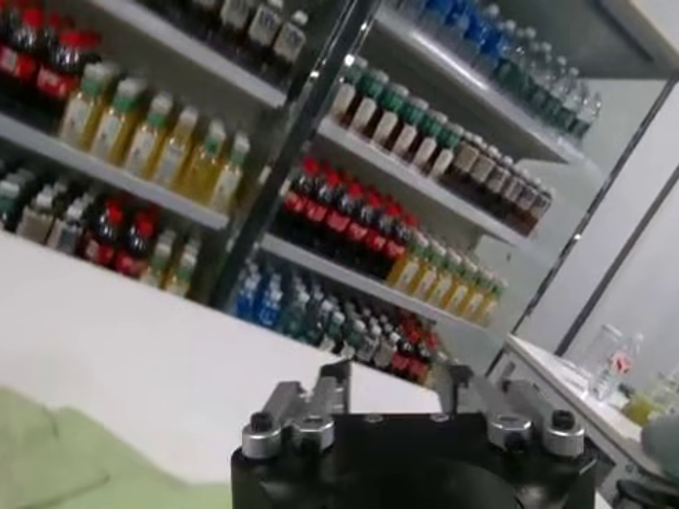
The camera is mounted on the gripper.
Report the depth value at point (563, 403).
1.219 m
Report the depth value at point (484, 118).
1.611 m
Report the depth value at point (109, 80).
1.152 m
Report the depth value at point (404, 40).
1.267 m
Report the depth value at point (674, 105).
2.155 m
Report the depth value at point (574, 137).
1.521 m
